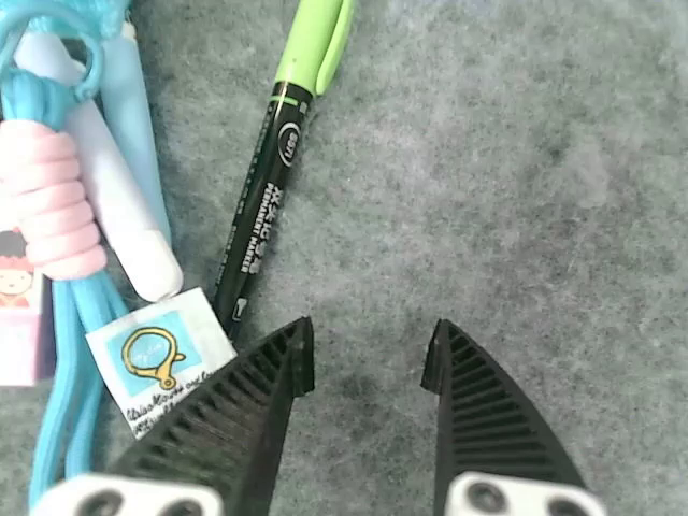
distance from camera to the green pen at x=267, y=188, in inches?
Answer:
~5.0 in
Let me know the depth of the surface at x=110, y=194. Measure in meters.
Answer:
~0.112 m
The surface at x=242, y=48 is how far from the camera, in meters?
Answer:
~0.137 m
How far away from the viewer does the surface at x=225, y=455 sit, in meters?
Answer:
~0.084 m
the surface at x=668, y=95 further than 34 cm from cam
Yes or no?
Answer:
no
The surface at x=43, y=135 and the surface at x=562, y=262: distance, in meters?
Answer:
~0.134 m
